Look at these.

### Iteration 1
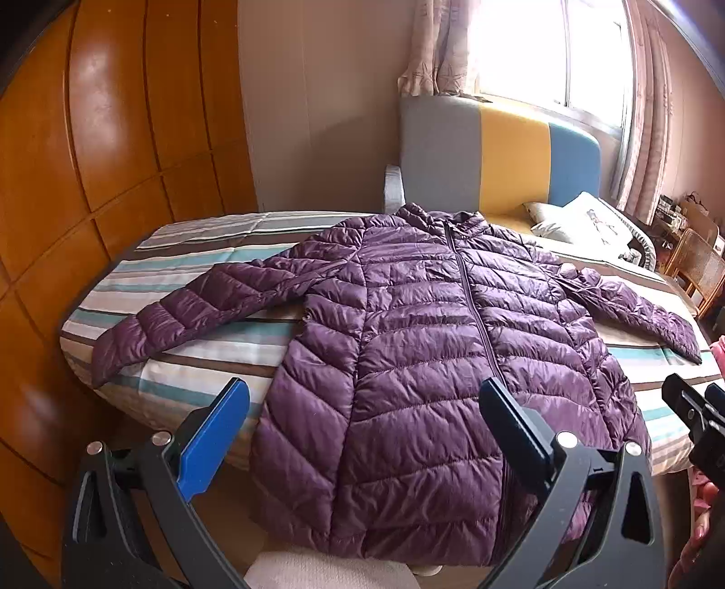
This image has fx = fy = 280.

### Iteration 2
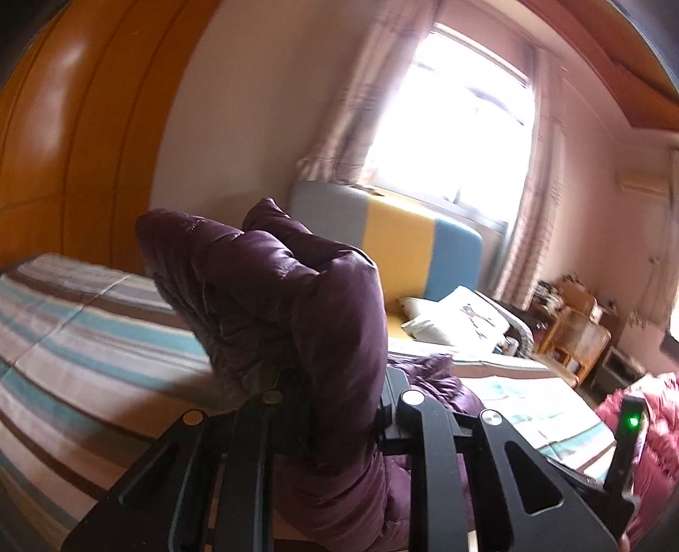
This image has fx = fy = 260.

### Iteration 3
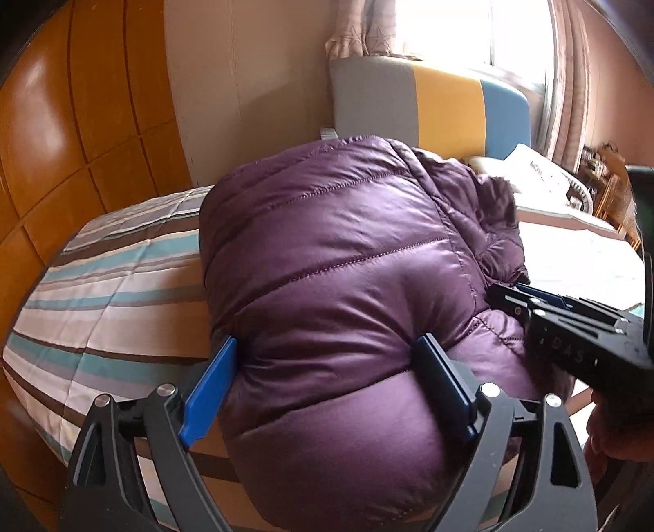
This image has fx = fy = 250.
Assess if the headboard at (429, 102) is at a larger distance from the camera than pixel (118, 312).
Yes

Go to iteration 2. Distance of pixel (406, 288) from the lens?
From the lens, pixel (406, 288) is about 126.2 centimeters away.

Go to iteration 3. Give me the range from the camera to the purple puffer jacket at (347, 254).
The purple puffer jacket at (347, 254) sits 13.0 centimeters from the camera.

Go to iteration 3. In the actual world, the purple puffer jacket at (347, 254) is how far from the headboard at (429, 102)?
The Euclidean distance from the purple puffer jacket at (347, 254) to the headboard at (429, 102) measures 111.9 centimeters.

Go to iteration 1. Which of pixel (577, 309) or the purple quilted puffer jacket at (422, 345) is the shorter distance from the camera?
Between pixel (577, 309) and the purple quilted puffer jacket at (422, 345), the one closer to the camera is the purple quilted puffer jacket at (422, 345).

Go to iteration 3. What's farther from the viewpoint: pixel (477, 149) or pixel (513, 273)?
Of pixel (477, 149) and pixel (513, 273), the one sitting further away is pixel (477, 149).

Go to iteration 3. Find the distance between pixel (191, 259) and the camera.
Pixel (191, 259) sits 30.6 centimeters from the camera.

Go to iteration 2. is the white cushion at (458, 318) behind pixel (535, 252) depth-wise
No

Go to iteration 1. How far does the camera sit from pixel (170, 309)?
Seen from the camera, pixel (170, 309) lies at a depth of 36.5 centimeters.

